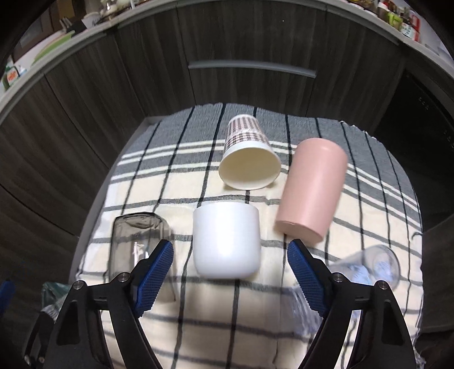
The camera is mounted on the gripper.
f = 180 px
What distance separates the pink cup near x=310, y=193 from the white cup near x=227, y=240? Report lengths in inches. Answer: 3.6 in
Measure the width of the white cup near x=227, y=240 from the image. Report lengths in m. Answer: 0.063 m
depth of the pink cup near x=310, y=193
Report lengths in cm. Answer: 15.9 cm
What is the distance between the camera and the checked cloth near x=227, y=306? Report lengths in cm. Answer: 16.4 cm
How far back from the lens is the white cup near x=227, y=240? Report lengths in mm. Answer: 143 mm
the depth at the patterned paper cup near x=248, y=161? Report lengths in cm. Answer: 19.3 cm
